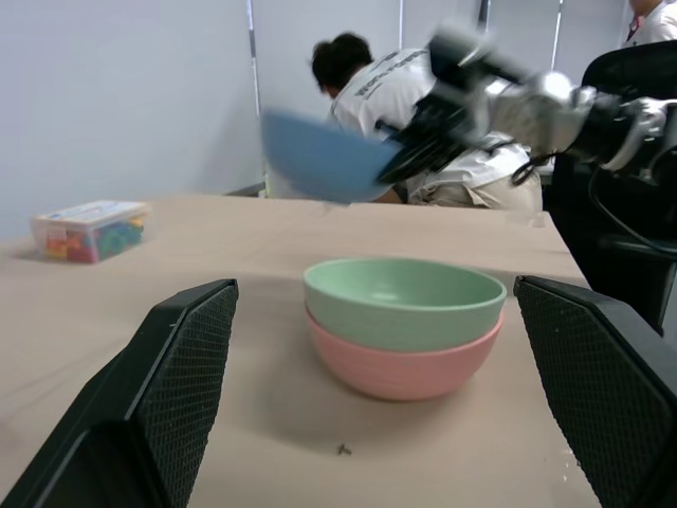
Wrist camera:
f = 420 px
Given the person @ column 382, row 90 and the spot at pixel column 638, row 443, return the one closer to the camera.
A) the spot at pixel column 638, row 443 B) the person @ column 382, row 90
A

Check whether the spot at pixel column 376, row 83 lies at a greater depth than the spot at pixel column 417, row 274.
A) No B) Yes
B

Estimate the camera's range to the spot at pixel column 453, row 415.
A) 263 millimeters B) 120 millimeters
A

Find the real distance, not the image one, between the spot at pixel column 638, row 443 and the person @ column 382, row 90.
A) 2351 millimeters B) 1134 millimeters C) 264 millimeters D) 547 millimeters
B

Check if the spot at pixel column 646, row 102 is closer to camera than the spot at pixel column 632, row 482.
A) No B) Yes
A

